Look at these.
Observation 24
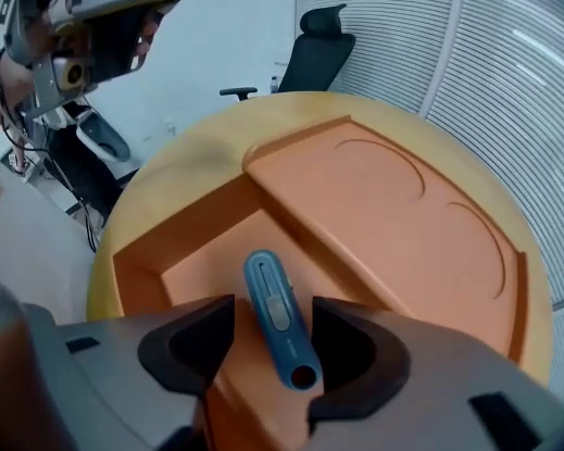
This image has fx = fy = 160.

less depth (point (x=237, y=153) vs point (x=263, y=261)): point (x=263, y=261)
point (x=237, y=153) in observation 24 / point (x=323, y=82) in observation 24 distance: 28.6 in
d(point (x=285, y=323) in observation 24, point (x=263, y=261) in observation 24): 1.6 in
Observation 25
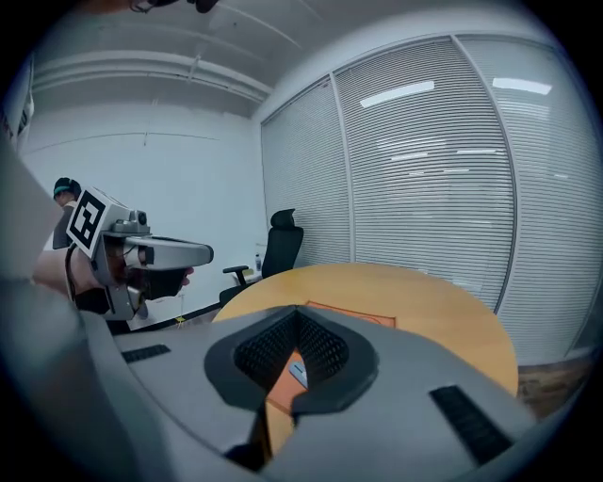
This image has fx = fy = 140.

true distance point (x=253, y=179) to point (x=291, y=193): 31.7 in
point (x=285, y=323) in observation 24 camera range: 3.6 in
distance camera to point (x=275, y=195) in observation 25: 62.2 in
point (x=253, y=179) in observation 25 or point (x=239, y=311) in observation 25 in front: point (x=239, y=311) in observation 25
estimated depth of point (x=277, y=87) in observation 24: 45.3 in
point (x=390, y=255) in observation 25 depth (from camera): 34.6 in
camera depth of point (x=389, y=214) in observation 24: 4.1 in
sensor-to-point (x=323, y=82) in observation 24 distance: 24.1 in
